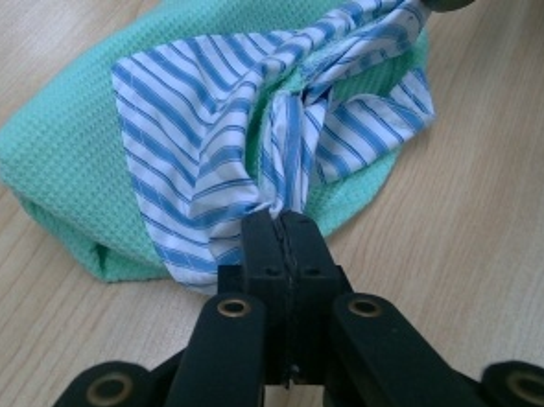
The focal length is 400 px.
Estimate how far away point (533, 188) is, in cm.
14.7
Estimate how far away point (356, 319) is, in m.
0.068
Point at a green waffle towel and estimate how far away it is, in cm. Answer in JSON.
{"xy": [54, 151], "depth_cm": 13.0}
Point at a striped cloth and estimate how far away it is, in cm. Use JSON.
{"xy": [238, 131], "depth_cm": 11.6}
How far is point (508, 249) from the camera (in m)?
0.139
